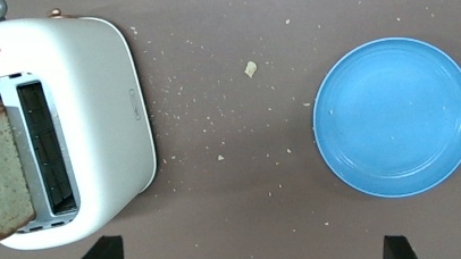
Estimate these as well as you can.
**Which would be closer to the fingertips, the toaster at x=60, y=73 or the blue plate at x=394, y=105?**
The toaster

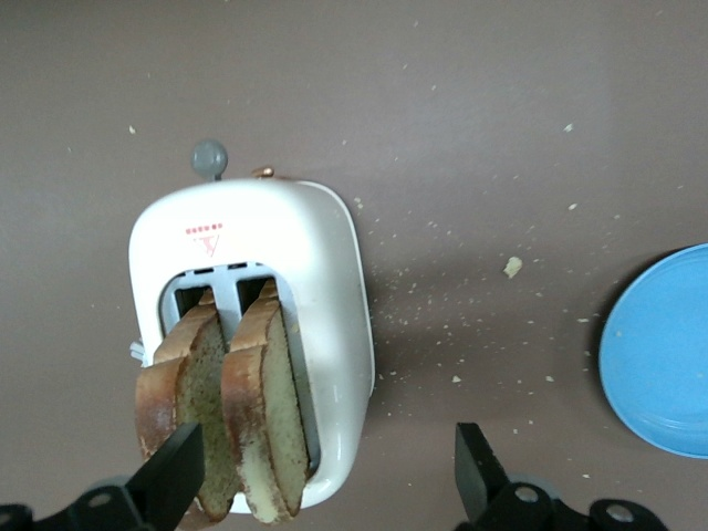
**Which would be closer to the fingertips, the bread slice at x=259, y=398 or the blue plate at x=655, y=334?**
The bread slice

